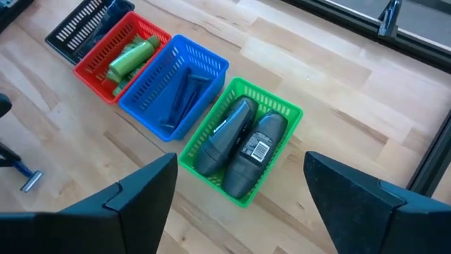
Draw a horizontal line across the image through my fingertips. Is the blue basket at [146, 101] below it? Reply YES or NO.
NO

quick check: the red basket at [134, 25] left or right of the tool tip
left

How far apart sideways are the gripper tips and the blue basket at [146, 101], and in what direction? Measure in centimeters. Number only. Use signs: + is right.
-14.9

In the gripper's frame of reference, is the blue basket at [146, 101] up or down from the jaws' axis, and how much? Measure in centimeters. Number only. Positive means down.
4.3

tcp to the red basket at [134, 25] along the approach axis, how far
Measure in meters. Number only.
0.379

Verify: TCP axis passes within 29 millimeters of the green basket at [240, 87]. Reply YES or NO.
YES

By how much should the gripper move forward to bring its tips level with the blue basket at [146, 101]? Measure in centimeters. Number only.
29.3

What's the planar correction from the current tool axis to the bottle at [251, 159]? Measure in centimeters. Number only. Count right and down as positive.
2.1, 8.2

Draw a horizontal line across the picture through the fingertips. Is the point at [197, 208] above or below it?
below

